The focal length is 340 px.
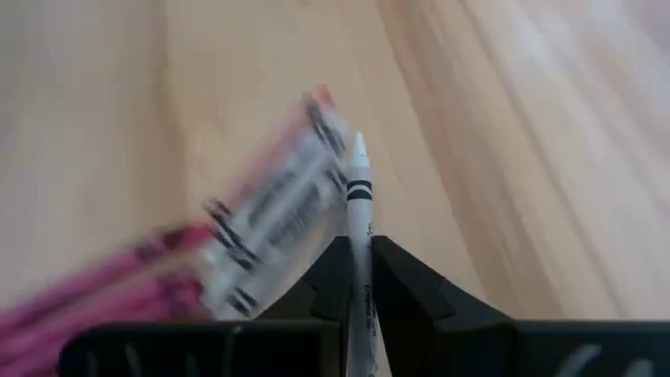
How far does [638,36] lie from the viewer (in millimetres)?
183

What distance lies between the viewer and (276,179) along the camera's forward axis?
145 millimetres

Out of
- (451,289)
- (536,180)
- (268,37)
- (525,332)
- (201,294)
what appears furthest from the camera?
(268,37)

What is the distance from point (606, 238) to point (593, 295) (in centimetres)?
2.6

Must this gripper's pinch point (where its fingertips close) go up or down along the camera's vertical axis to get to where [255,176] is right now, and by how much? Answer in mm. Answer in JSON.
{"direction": "up", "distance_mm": 25}

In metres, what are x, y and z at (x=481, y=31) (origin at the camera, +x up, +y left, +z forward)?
(0.085, -0.080, 0.181)

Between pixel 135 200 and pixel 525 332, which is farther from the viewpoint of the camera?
pixel 135 200

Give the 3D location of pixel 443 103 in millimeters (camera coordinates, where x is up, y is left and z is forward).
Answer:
(42, -54, 164)

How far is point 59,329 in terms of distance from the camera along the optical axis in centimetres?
11.8

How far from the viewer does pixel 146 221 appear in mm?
139

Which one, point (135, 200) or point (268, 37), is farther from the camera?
point (268, 37)

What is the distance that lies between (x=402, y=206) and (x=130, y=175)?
0.118 m

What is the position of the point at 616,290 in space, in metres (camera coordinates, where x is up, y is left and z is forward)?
(-0.040, -0.113, 0.134)

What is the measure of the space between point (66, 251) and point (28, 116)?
7.1cm

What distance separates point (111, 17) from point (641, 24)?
0.288m

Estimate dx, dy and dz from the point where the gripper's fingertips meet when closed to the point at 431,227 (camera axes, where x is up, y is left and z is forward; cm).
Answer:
(0.3, -3.1, 3.2)

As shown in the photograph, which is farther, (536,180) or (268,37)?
(268,37)

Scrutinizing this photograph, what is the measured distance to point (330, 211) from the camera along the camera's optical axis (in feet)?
0.463

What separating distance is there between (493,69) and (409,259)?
5.21 inches

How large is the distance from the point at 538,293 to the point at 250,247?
0.114 metres

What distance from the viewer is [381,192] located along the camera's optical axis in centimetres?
14.6

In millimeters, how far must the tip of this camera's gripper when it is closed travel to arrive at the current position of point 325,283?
39

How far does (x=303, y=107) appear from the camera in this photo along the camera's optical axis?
6.34 inches

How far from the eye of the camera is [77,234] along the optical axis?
0.447 feet

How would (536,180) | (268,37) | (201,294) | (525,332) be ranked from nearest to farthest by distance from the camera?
(525,332), (201,294), (536,180), (268,37)

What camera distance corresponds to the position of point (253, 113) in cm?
15.9

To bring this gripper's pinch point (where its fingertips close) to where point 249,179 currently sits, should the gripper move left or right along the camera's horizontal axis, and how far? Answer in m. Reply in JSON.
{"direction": "left", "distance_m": 0.046}
